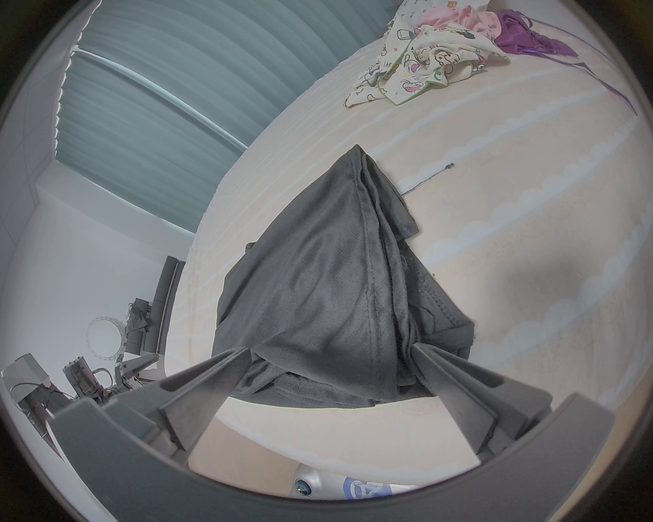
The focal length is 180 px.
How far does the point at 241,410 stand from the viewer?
0.176 meters

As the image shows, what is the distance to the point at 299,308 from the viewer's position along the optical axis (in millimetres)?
145

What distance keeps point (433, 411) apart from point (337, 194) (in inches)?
7.51

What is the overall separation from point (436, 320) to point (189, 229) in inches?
113.04

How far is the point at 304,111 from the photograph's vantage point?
0.523 meters

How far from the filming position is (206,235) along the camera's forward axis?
2.351 ft

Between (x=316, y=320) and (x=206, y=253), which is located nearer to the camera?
(x=316, y=320)

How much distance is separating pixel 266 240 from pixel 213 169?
1884 mm

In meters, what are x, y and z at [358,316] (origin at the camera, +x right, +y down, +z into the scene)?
(0.022, 0.037, 0.115)

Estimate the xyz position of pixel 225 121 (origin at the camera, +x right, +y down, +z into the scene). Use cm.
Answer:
(-84.4, -117.5, 110.4)

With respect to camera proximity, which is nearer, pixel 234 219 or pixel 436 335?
pixel 436 335

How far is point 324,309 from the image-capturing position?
13.3 centimetres

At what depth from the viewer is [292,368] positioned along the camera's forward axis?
11.2 centimetres

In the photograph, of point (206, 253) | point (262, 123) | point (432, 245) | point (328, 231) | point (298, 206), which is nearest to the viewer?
point (432, 245)

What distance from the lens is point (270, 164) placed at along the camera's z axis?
45.9 centimetres

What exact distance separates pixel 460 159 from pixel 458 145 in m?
0.021

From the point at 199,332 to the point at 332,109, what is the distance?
0.644 m

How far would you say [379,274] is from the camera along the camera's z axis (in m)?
0.117

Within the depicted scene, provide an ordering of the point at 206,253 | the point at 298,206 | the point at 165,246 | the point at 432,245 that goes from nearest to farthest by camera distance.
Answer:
the point at 432,245
the point at 298,206
the point at 206,253
the point at 165,246

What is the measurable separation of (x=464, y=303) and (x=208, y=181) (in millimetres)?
2182

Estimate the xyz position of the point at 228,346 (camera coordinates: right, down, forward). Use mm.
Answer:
(-131, 113, 204)

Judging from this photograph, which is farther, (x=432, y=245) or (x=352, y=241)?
(x=352, y=241)

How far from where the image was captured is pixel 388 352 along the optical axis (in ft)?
0.304
